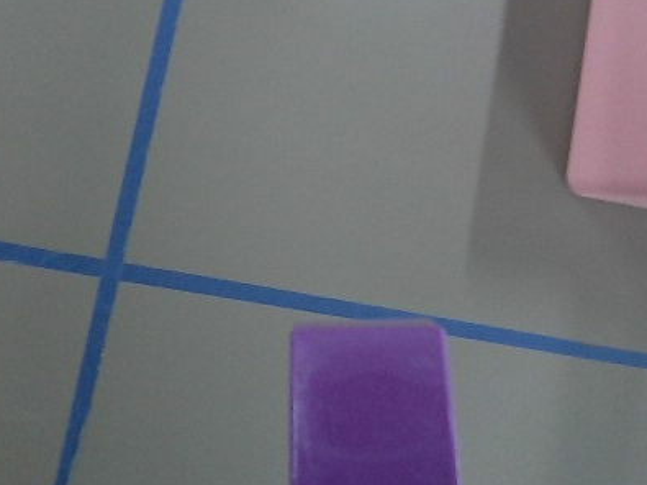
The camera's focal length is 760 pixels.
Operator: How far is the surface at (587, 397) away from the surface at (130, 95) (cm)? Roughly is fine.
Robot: 34
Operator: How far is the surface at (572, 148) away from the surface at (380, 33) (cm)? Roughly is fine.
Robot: 14
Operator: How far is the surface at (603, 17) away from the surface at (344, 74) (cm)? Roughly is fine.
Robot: 17
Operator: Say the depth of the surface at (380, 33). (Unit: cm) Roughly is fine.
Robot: 45
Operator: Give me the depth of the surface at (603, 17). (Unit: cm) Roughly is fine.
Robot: 47
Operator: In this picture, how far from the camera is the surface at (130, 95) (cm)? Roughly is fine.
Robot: 41
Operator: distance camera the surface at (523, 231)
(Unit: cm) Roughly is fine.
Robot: 48
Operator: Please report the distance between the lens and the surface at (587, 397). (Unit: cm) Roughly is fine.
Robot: 50
